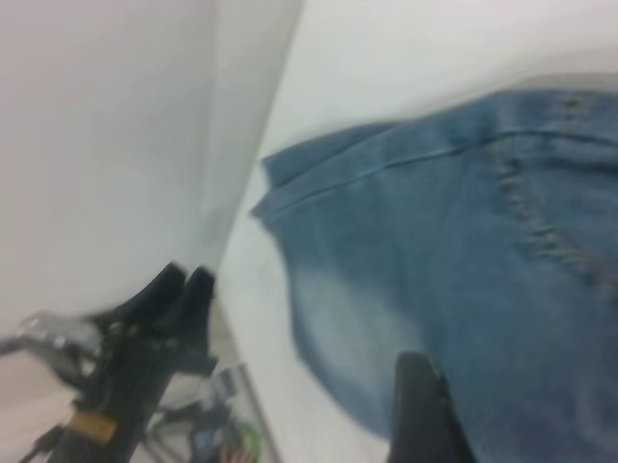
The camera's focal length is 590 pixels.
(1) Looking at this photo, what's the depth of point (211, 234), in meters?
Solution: roughly 0.869 meters
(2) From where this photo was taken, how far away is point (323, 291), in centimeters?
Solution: roughly 49.7 centimeters
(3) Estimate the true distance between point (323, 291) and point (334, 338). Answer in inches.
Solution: roughly 1.6 inches
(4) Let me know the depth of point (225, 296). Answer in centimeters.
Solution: roughly 97.5 centimeters
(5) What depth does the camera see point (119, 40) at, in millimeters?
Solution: roughly 430 millimeters
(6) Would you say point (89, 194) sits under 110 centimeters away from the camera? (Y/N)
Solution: Y
